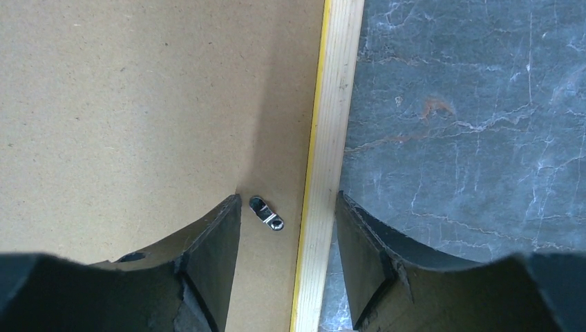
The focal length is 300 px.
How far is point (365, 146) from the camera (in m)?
0.16
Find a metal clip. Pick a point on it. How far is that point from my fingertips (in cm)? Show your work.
Where the fingertips would meet: pixel (288, 200), depth ≈ 15.0 cm
Metal clip: pixel (269, 217), depth ≈ 16.6 cm
Forward = object depth − fingertip depth = 16.6 − 15.0 = 1.6 cm
Right of the fingertips ≈ -1.0 cm
Down from the fingertips ≈ 1.1 cm
Distance = √(forward² + right² + down²) = √(1.6² + (-1.0)² + 1.1²) = 2.2 cm
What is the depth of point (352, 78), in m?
0.14
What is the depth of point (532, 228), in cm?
19.0
